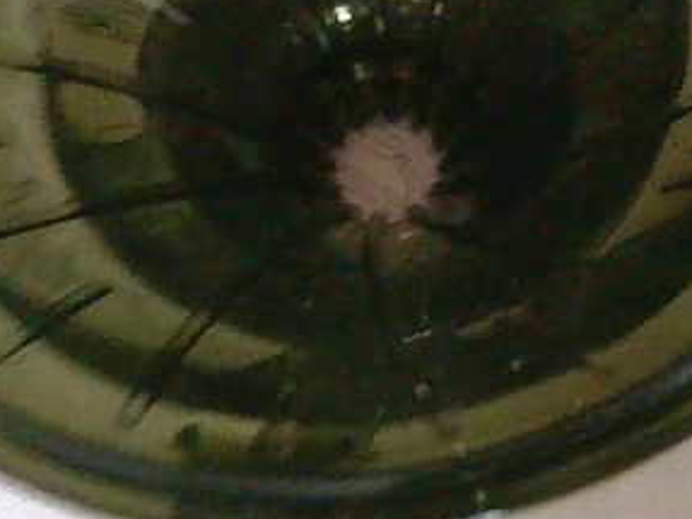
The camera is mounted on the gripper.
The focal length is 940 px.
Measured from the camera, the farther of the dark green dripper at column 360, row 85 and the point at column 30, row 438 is the dark green dripper at column 360, row 85.
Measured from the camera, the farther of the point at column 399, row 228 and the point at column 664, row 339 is the point at column 399, row 228.
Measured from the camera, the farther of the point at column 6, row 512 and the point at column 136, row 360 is the point at column 6, row 512.
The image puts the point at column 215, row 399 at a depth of 0.078 m.
